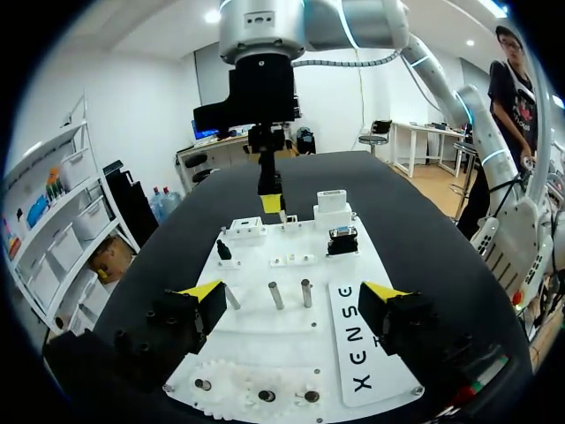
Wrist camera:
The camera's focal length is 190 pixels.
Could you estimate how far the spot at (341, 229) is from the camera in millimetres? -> 222 millimeters
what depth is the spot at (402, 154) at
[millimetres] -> 2530 millimeters
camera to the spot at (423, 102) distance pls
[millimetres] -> 1837 millimeters
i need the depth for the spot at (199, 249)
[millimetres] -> 307 millimeters
